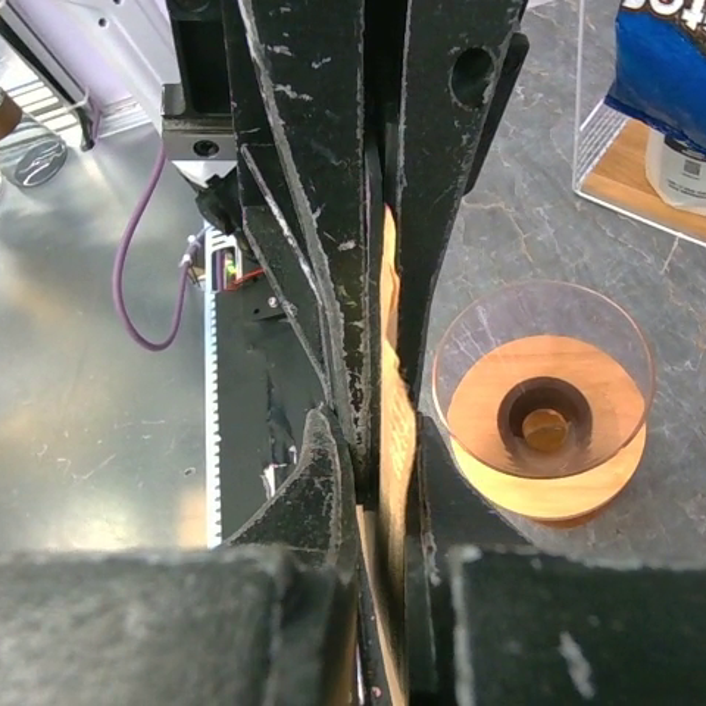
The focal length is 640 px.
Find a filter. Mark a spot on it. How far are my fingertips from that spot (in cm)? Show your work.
Where the fingertips would meet: at (384, 429), depth: about 14.9 cm
Filter: at (544, 368), depth: about 41.2 cm
Forward = object depth - fingertip depth = 41.2 - 14.9 = 26.3 cm
Right of the fingertips: about 10.1 cm
Down from the fingertips: about -0.9 cm
Total distance = sqrt(forward^2 + right^2 + down^2) = sqrt(26.3^2 + 10.1^2 + (-0.9)^2) = 28.2 cm
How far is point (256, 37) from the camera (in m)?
0.093
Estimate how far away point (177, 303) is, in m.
0.692
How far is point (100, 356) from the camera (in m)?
0.688
